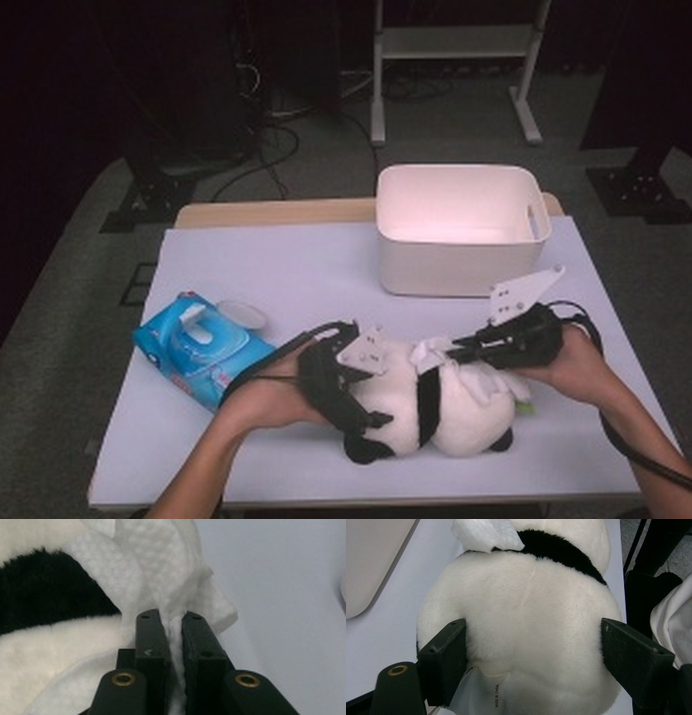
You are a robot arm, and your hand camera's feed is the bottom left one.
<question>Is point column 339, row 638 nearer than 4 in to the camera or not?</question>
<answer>No.</answer>
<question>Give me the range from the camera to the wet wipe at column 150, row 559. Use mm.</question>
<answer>Looking through the camera, the wet wipe at column 150, row 559 is about 97 mm away.</answer>
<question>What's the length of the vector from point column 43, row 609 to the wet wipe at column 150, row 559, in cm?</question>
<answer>The straight-line distance between point column 43, row 609 and the wet wipe at column 150, row 559 is 5.7 cm.</answer>
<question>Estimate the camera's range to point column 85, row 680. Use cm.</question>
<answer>Point column 85, row 680 is at a depth of 8.4 cm.</answer>
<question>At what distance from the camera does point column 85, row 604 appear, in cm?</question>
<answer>The estimated depth of point column 85, row 604 from the camera is 9.8 cm.</answer>
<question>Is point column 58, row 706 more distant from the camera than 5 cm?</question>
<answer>Yes.</answer>
